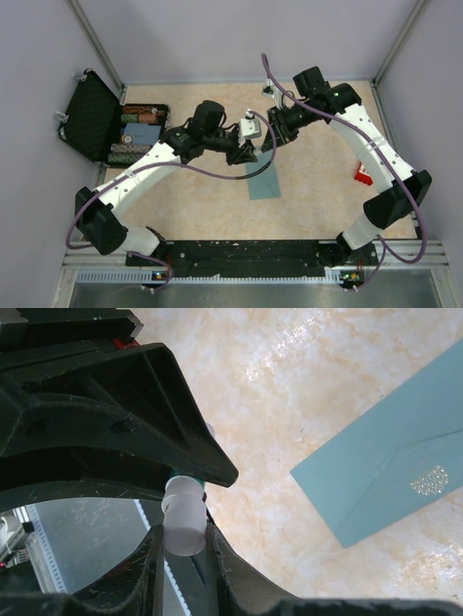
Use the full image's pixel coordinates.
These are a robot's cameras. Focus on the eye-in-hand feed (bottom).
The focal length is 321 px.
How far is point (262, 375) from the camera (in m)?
0.40
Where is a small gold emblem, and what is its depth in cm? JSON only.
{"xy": [429, 483], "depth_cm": 31.1}
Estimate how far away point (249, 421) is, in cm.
42.2
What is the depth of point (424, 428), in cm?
30.9
